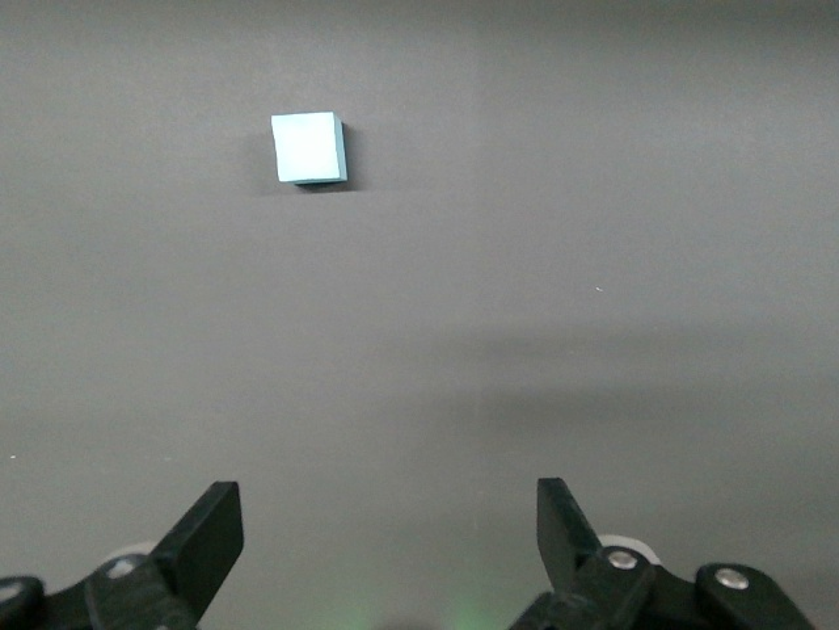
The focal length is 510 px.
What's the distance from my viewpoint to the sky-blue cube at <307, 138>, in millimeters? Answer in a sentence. Relative to the camera, the sky-blue cube at <307, 138> sits at a depth of 483 mm.
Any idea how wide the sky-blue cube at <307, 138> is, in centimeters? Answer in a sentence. Width-wise, the sky-blue cube at <307, 138> comes in at 6.2 cm.
